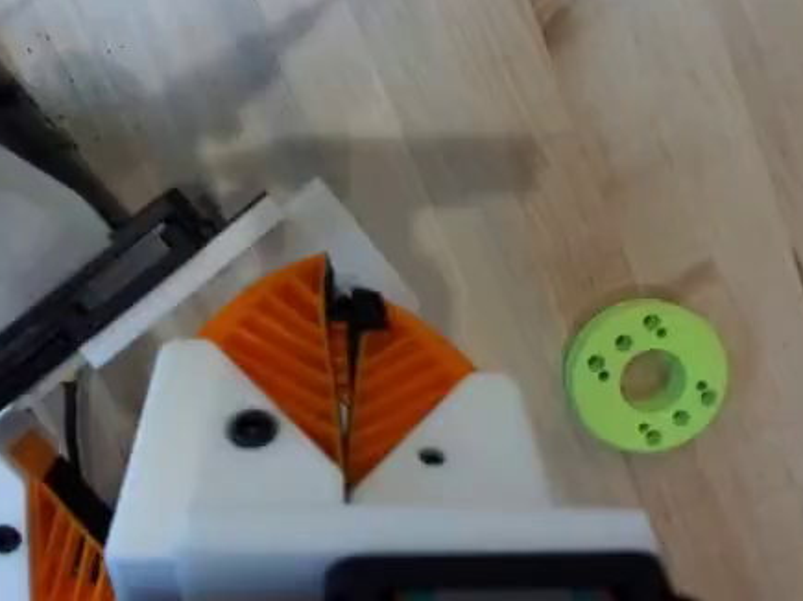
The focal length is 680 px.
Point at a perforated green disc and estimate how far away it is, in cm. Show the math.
Location: (650, 424)
Edge pixels: (576, 410), (718, 340)
Size in pixels = √((718 − 576)² + (410 − 340)²) = 158 px
Physical size ≈ 8.8 cm
Distance = focal length × physical size / size in pixels = 680 × 8.8 / 158 = 37.9 cm
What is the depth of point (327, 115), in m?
0.38
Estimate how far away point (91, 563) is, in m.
0.23
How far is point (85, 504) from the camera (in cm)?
23.3
